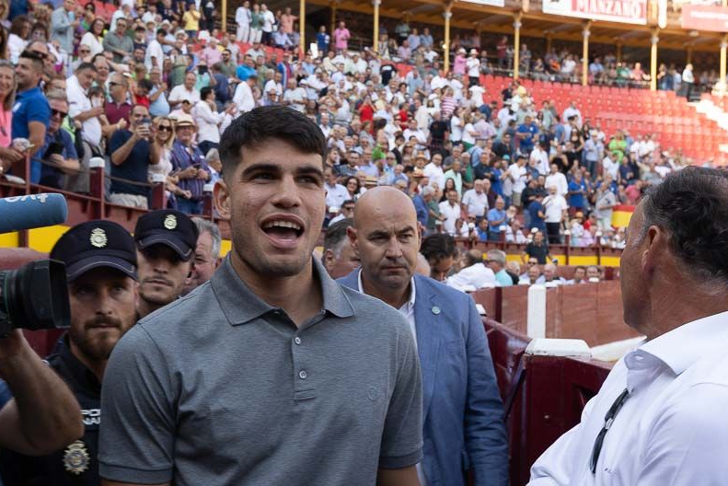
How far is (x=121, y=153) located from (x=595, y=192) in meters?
16.5

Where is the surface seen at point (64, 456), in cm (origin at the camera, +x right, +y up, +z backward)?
(-66, -47, -195)

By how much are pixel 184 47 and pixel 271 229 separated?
573 inches

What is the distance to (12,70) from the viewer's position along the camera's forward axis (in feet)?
20.3

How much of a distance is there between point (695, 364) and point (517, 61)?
32.9 m

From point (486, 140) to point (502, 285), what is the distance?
30.8 feet

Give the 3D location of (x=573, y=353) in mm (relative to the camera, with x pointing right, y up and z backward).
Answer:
(641, -341, -2816)

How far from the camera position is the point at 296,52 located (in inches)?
909

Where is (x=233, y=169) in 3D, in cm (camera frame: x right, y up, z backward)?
(-26, 14, -179)

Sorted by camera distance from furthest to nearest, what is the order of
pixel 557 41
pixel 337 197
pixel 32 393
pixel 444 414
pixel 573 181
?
pixel 557 41
pixel 573 181
pixel 337 197
pixel 444 414
pixel 32 393

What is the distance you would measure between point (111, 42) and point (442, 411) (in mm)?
11795

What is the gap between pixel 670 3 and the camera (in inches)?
1403

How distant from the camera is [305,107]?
655 inches

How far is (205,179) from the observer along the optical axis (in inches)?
366

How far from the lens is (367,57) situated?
2404 cm

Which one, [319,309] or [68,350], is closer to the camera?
[319,309]

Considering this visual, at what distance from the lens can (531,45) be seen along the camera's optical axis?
36.5 metres

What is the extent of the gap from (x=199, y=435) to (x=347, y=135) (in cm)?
1486

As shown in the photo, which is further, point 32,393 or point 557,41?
point 557,41

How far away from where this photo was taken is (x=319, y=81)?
1913 centimetres

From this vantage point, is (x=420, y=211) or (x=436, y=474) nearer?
(x=436, y=474)

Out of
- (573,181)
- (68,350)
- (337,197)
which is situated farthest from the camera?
(573,181)

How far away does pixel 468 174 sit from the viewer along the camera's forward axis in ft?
57.9
